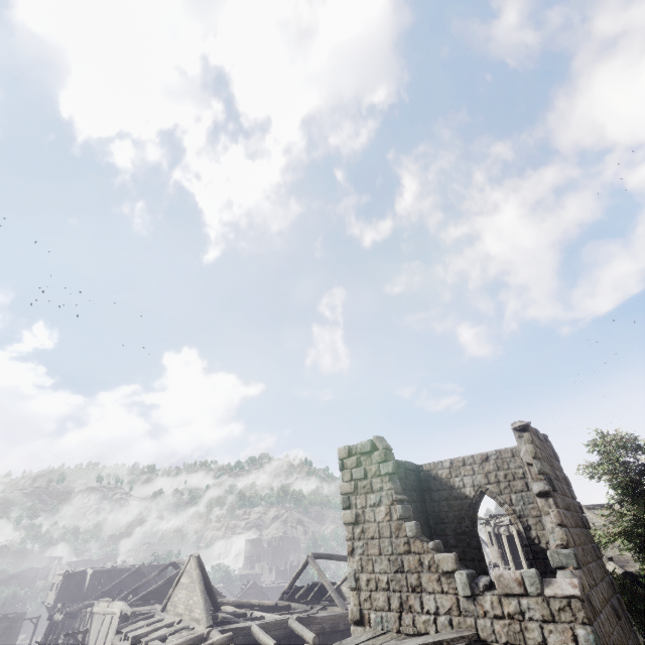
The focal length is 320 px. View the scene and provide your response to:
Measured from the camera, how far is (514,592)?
7.30 metres

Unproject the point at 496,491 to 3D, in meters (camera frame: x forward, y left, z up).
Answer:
(12.96, -6.99, -6.78)

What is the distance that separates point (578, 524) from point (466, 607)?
16.3 ft

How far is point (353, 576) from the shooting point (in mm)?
9789

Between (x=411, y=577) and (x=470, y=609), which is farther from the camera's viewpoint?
(x=411, y=577)

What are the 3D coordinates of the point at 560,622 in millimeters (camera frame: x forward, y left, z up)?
(6680, -4937, -6210)

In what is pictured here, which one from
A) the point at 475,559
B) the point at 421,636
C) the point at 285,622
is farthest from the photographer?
the point at 285,622

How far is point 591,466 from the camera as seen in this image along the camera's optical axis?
1477cm

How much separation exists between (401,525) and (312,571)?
70257 millimetres

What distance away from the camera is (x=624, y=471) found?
1280 centimetres

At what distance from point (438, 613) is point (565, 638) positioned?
2.68m

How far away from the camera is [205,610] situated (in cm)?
1730

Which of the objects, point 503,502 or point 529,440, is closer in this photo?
point 529,440

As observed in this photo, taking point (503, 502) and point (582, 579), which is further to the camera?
point (503, 502)

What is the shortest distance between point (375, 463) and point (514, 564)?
20094 mm

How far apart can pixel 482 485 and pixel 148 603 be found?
1198 inches

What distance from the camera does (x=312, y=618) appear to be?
1914cm

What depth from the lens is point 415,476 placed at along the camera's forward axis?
48.5 ft

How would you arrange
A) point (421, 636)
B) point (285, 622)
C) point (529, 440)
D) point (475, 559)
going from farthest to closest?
point (285, 622)
point (475, 559)
point (529, 440)
point (421, 636)

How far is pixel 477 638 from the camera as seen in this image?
718cm

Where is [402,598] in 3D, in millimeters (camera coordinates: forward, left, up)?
(8734, -2170, -7465)

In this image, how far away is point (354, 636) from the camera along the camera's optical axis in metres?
8.37

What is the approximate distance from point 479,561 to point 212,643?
12259mm
